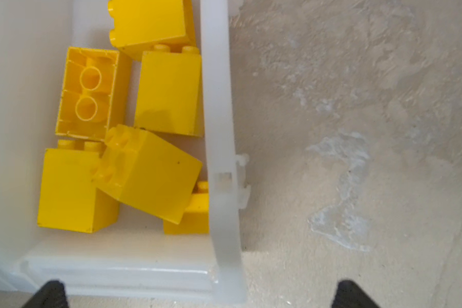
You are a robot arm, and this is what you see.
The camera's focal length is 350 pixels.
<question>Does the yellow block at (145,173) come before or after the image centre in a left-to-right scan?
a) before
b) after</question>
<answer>a)</answer>
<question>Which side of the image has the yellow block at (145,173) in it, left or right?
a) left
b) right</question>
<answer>a)</answer>
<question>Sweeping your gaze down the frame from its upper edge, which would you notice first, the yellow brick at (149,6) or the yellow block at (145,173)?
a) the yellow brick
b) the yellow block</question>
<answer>a)</answer>
